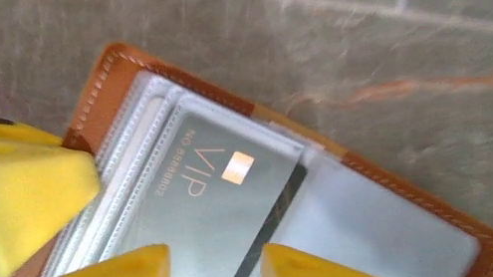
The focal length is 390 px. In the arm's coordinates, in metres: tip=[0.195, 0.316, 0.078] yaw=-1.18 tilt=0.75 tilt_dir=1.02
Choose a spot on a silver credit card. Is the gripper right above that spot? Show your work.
Silver credit card: at (202, 199)
Going straight down, the gripper lands at: (287, 231)
Offset right in the image ≈ -0.022 m
Offset up in the image ≈ 0.011 m
Image right, in the arm's axes = (cos(yaw), sin(yaw)) = (cos(-1.18), sin(-1.18)) = (0.381, -0.925)
Image up, in the arm's axes = (-sin(yaw), cos(yaw)) = (0.925, 0.381)
Move = offset right * image right + offset up * image up = -0.022 * (0.381, -0.925) + 0.011 * (0.925, 0.381) = (0.002, 0.025) m
Target = tip + move = (0.195, 0.316) + (0.002, 0.025) = (0.197, 0.341) m
Distance to move = sqrt(0.002^2 + 0.025^2) = 0.025 m
Lined up (within 0.02 m)? 0.025 >= 0.02, so no
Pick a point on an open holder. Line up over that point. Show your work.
Open holder: at (481, 255)
Going straight down, the gripper lands at: (287, 231)
Offset right in the image ≈ 0.060 m
Offset up in the image ≈ -0.005 m
Image right, in the arm's axes = (cos(yaw), sin(yaw)) = (cos(-1.18), sin(-1.18)) = (0.381, -0.925)
Image up, in the arm's axes = (-sin(yaw), cos(yaw)) = (0.925, 0.381)
Move = offset right * image right + offset up * image up = 0.060 * (0.381, -0.925) + (-0.005) * (0.925, 0.381) = (0.018, -0.057) m
Target = tip + move = (0.195, 0.316) + (0.018, -0.057) = (0.213, 0.259) m
Distance to move = sqrt(0.018^2 + (-0.057)^2) = 0.060 m
Lined up to begin with (within 0.02 m)? 0.060 >= 0.02, so no
